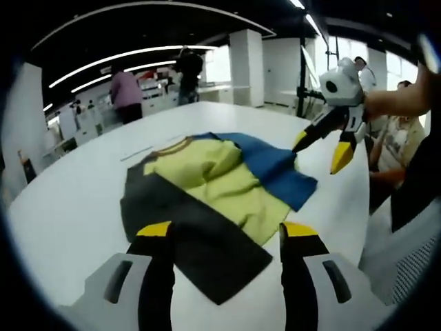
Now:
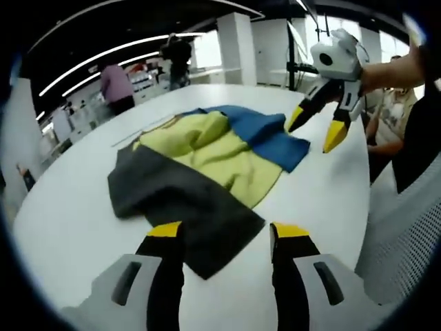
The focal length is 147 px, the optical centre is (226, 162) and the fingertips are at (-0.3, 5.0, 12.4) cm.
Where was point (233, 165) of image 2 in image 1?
[246, 202]
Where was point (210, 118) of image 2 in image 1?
[224, 149]
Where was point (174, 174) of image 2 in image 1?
[187, 208]
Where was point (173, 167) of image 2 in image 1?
[186, 201]
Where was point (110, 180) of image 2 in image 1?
[123, 205]
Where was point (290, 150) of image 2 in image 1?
[298, 189]
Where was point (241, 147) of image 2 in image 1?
[253, 183]
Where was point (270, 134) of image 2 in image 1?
[281, 171]
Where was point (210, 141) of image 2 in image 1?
[222, 173]
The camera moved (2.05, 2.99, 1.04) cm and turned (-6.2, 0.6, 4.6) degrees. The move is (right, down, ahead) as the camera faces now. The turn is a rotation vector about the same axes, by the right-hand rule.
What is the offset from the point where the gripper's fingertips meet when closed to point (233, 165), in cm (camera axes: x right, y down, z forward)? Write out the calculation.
Match in image 1: (246, 202)
Lens distortion: too large to triangulate
Depth ≈ 21.1 cm
Right of the camera = (x − centre x) × depth / focal length = (233 − 226) × 21.1 / 147 = 1.0 cm
Down from the camera = (y − centre y) × depth / focal length = (165 − 162) × 21.1 / 147 = 0.4 cm
From the fingertips = (right, down, depth) − fingertips = (1.0, 0.4, 21.1) − (-0.3, 5.0, 12.4) = (1.3, -4.6, 8.7) cm
Between the fingers? no
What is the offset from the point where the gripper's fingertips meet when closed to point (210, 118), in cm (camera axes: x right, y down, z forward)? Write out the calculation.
Match in image 1: (224, 149)
Lens distortion: too large to triangulate
Depth ≈ 28.1 cm
Right of the camera ≈ -3.2 cm
Down from the camera ≈ -8.7 cm
From the fingertips = (right, down, depth) − fingertips = (-3.2, -8.7, 28.1) − (-0.3, 5.0, 12.4) = (-2.9, -13.7, 15.7) cm
Between the fingers? no
